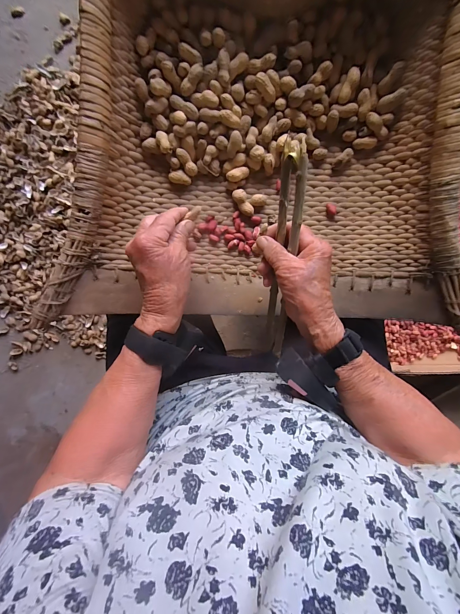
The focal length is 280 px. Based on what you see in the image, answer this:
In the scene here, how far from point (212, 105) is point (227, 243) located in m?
0.167

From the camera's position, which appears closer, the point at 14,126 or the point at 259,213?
the point at 259,213

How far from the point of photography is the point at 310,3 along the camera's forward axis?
1.069 ft

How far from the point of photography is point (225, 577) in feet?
0.534

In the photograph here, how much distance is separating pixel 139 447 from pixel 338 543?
0.201 metres

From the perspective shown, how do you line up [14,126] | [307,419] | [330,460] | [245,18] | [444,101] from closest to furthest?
[330,460] < [307,419] < [444,101] < [245,18] < [14,126]

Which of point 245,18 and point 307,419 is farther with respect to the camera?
point 245,18

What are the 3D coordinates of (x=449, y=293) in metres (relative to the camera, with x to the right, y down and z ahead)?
(0.269, -0.017, 0.342)

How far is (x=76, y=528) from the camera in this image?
0.207 meters

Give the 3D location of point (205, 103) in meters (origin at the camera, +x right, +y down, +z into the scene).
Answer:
(-0.030, -0.251, 0.343)

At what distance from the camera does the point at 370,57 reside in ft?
1.103

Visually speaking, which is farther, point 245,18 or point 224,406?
point 245,18

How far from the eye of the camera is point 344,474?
210 mm

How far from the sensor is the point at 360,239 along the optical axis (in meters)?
0.388

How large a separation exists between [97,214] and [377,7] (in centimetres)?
40.4

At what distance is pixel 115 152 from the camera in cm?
32.6

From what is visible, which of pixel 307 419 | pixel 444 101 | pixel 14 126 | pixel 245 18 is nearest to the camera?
pixel 307 419

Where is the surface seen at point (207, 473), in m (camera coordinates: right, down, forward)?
(-0.018, 0.129, 0.215)

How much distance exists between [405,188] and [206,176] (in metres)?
0.259

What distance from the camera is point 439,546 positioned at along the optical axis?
176 millimetres

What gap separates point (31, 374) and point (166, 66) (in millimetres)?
777

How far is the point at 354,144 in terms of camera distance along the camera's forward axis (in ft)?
1.236

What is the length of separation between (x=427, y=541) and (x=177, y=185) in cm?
42.6
